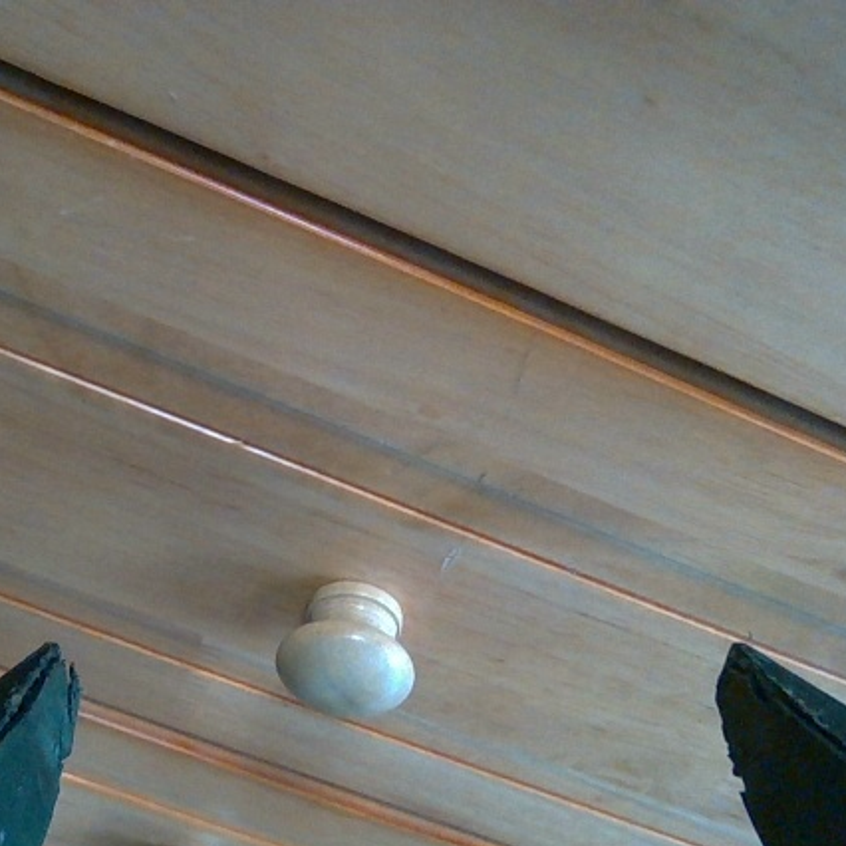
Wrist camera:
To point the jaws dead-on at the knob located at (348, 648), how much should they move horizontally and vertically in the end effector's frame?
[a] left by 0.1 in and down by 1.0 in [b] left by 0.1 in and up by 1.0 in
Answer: a
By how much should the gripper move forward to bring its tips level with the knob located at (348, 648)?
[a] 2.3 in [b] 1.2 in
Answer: b
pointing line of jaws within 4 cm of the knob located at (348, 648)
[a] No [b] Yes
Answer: b
